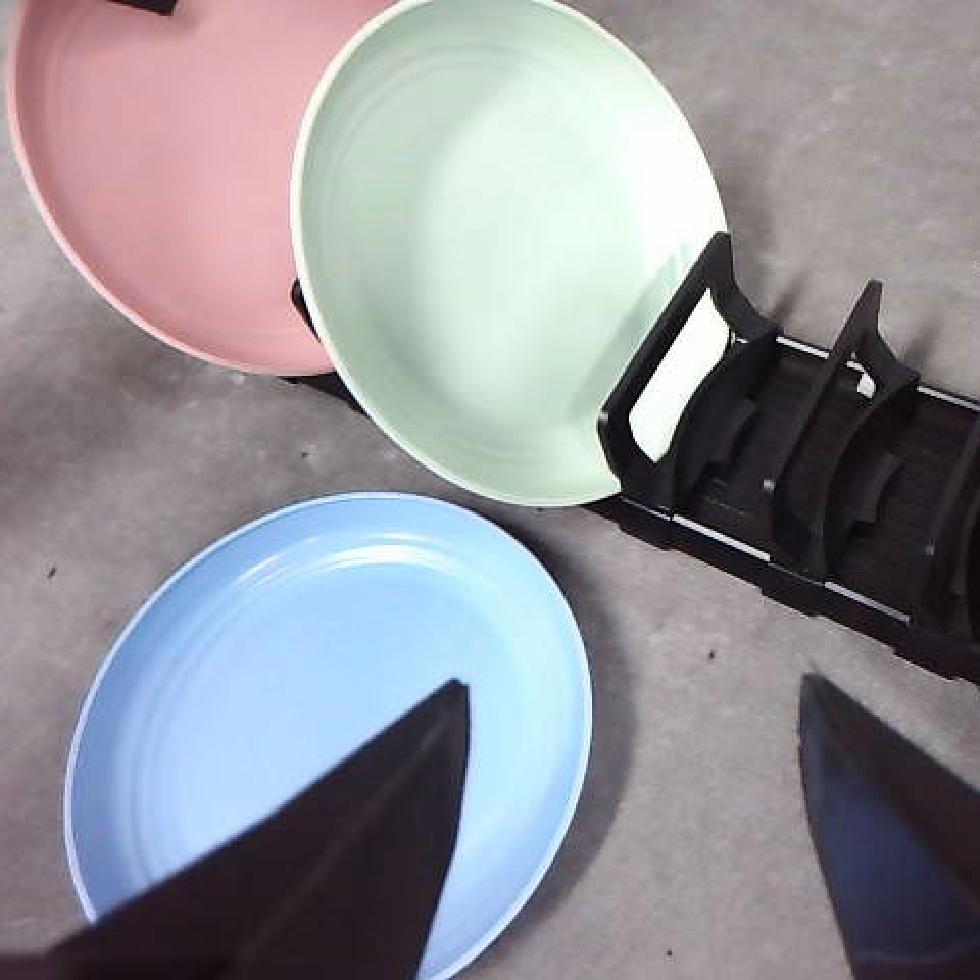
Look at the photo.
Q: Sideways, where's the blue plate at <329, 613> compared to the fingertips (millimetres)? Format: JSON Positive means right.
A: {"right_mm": -127}
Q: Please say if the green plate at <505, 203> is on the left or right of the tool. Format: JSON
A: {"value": "left"}
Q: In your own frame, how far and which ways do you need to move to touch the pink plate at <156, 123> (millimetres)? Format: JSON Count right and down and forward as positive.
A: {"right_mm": -201, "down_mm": -74, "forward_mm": 319}
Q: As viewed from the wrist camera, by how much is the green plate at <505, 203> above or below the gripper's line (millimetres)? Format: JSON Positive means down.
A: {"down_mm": -44}
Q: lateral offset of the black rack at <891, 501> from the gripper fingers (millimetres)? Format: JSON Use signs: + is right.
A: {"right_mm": 110}
